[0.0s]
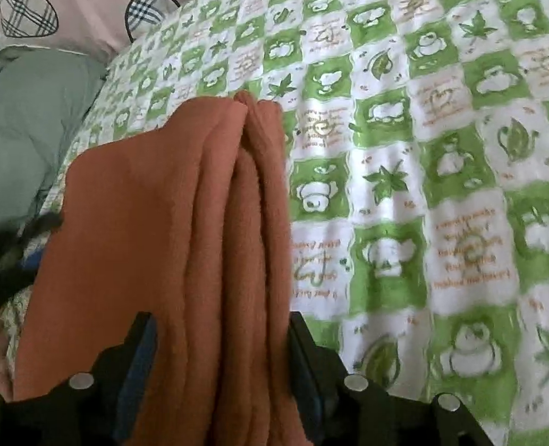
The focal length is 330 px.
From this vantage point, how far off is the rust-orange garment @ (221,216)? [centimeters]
12.9
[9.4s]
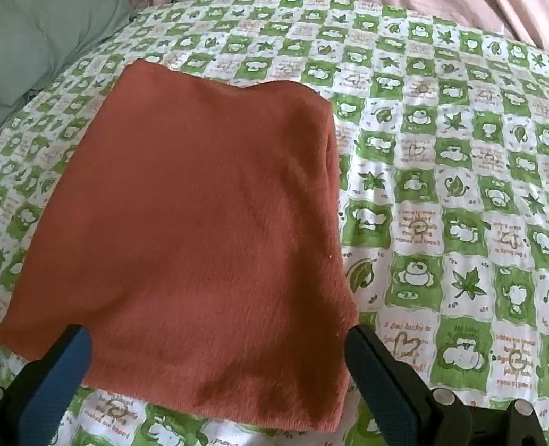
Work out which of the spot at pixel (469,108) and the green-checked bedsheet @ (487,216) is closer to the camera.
green-checked bedsheet @ (487,216)
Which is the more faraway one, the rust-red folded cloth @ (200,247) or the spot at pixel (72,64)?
spot at pixel (72,64)
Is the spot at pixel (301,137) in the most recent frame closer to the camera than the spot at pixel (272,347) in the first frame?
No
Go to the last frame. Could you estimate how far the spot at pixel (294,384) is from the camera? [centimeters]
15.6
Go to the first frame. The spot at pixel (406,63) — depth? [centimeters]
19.7
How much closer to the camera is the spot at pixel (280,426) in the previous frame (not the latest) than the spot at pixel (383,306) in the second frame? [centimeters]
10.4
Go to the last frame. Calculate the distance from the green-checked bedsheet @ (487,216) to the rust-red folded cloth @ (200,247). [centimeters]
22.8
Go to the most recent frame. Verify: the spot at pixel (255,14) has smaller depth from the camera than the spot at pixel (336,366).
No
